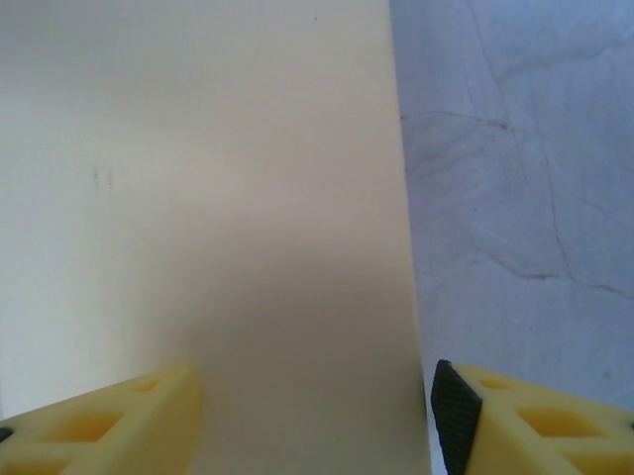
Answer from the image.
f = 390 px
[request] Estimate how far from the lens the spot at pixel [408, 346] is. A rough figure will do.
[reply] Roughly 10 centimetres
[request] What's the distance between the spot at pixel [408, 346] and the spot at pixel [76, 195]? A rough figure will do.
[reply] Roughly 10 centimetres
[request] I'd like the distance from the camera to the spot at pixel [184, 98]. A rough figure will do.
[reply] Roughly 10 centimetres
